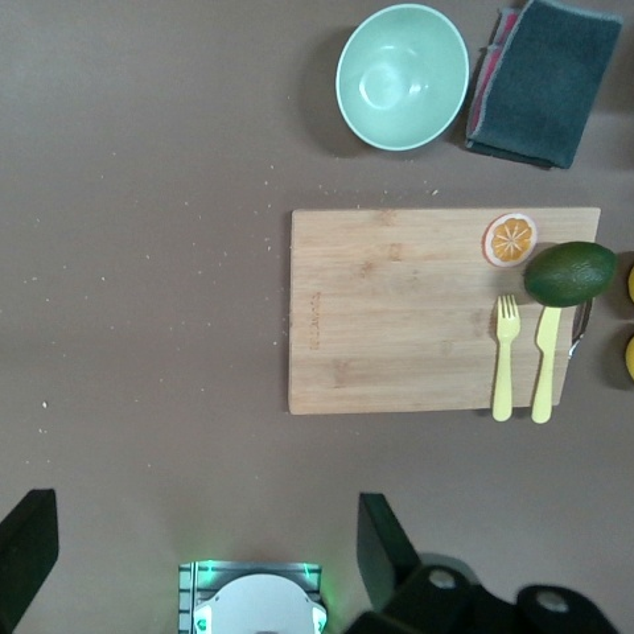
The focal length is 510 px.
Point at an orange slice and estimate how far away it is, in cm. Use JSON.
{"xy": [511, 234], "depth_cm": 53.7}
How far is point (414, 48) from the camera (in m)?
0.466
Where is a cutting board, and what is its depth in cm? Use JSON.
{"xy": [394, 287], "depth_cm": 55.6}
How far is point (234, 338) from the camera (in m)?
0.585
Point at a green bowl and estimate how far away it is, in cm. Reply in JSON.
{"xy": [403, 69], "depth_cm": 48.1}
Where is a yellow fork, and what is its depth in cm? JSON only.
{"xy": [509, 324], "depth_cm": 56.3}
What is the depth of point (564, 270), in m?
0.500
